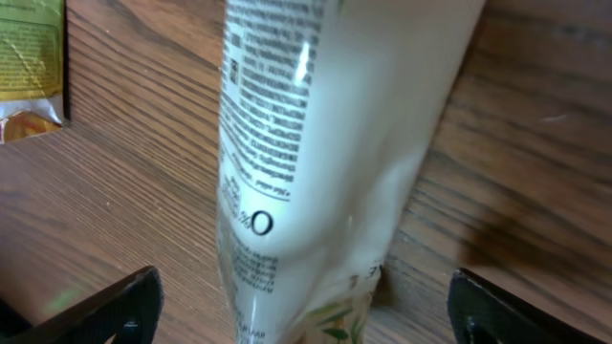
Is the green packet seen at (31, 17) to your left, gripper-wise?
yep
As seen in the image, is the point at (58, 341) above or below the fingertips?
below
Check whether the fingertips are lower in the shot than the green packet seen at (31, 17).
yep
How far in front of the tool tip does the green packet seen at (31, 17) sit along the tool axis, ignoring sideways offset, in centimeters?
about 7.2cm
